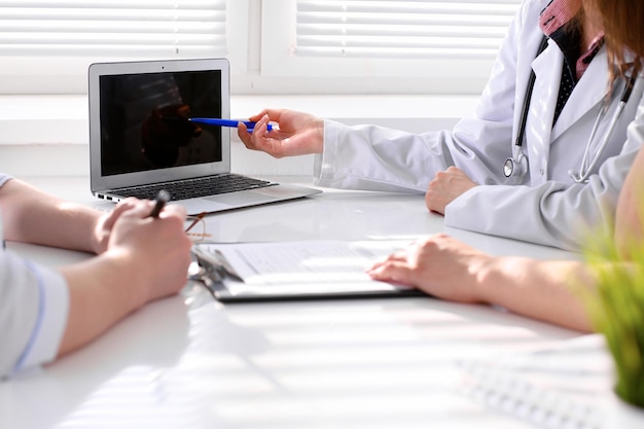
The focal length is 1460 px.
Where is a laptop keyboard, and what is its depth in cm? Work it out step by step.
Location: (198, 186)
Edges: (119, 192), (274, 182)
Span in pixels = √((274 - 119)² + (192 - 182)²) = 155 px
True span ≈ 24.6 cm
Distance = focal length · true span / span in pixels = 1460 · 24.6 / 155 = 231.7 cm
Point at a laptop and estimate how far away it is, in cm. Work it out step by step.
Location: (169, 137)
Edges: (88, 77), (302, 197)
Span in pixels = √((302 - 88)² + (197 - 77)²) = 245 px
True span ≈ 38.5 cm
Distance = focal length · true span / span in pixels = 1460 · 38.5 / 245 = 229.4 cm
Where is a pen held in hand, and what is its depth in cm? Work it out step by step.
Location: (227, 122)
Edges: (188, 119), (272, 128)
Span in pixels = √((272 - 188)² + (128 - 119)²) = 84 px
True span ≈ 13.9 cm
Distance = focal length · true span / span in pixels = 1460 · 13.9 / 84 = 241.6 cm
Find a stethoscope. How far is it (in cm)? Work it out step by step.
Location: (586, 161)
Edges: (503, 165), (632, 91)
Span in pixels = √((632 - 503)² + (165 - 91)²) = 149 px
True span ≈ 23.2 cm
Distance = focal length · true span / span in pixels = 1460 · 23.2 / 149 = 227.3 cm
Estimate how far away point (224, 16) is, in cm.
284.8
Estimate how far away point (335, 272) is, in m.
1.884
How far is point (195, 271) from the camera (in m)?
1.901
